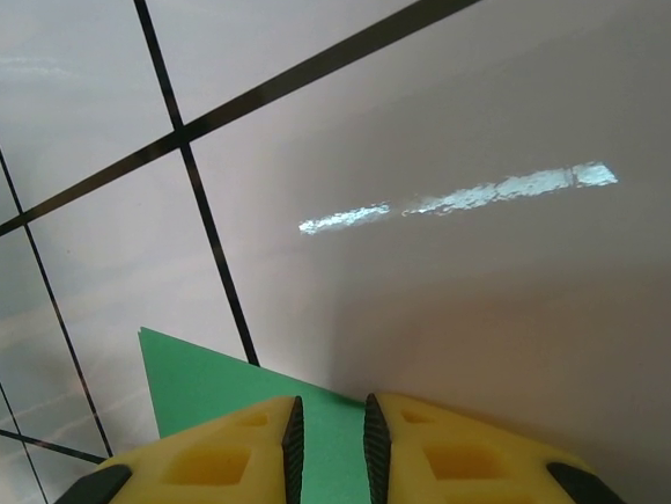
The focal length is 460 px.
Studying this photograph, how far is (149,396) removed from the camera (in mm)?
146

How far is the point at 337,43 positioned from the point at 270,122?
0.067 ft

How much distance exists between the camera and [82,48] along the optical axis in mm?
117

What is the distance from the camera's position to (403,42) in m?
0.071

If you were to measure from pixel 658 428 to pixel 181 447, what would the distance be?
70 mm

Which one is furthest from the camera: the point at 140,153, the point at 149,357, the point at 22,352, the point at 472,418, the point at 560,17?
the point at 22,352

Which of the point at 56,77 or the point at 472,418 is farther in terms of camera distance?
the point at 56,77

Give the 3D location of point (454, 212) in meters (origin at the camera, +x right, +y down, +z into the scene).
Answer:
(0.019, -0.006, 0.074)

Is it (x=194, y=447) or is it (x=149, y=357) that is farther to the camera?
(x=149, y=357)

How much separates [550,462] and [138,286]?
11.3 cm

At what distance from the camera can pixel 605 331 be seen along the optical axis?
6.6 centimetres

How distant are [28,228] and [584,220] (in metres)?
0.178

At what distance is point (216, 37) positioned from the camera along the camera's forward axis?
91 millimetres

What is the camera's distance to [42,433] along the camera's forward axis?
0.216m

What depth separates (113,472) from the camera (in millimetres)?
62

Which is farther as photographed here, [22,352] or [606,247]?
[22,352]

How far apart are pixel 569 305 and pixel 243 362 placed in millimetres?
76

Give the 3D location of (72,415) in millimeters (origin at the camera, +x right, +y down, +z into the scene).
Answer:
(-110, 68, 188)

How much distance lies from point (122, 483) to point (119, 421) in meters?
0.119

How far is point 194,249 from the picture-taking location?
4.44 inches

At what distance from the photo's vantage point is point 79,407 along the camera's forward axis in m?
0.182

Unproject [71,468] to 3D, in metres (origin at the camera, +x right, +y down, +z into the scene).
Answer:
(-0.121, 0.099, 0.206)

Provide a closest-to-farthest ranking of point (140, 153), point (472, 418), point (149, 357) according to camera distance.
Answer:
point (472, 418)
point (140, 153)
point (149, 357)
